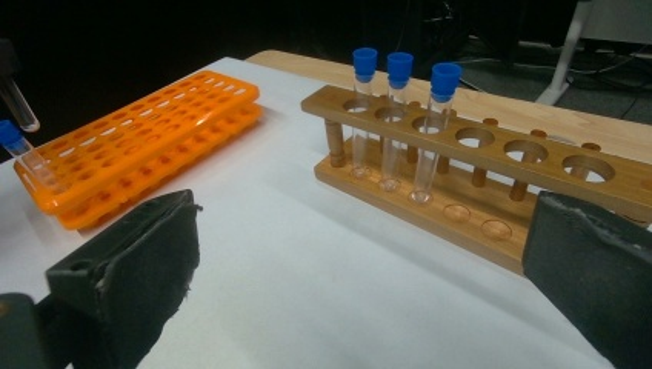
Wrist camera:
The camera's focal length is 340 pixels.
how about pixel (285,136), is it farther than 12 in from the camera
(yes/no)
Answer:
yes
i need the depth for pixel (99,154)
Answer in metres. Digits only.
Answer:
0.333
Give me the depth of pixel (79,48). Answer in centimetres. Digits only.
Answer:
90.2
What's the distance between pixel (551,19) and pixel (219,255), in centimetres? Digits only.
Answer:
214.1
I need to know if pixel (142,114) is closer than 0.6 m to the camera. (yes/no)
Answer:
yes
